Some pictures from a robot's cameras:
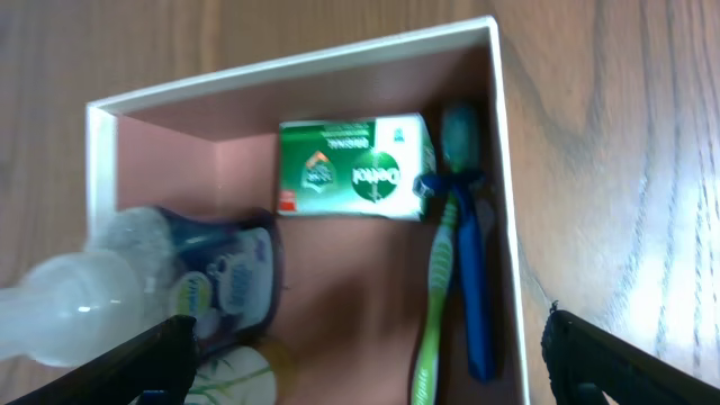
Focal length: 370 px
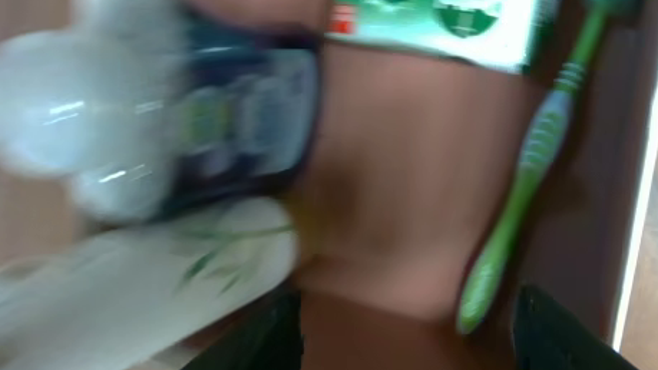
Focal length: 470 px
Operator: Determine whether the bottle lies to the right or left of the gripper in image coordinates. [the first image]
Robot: left
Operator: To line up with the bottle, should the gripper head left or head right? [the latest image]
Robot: left
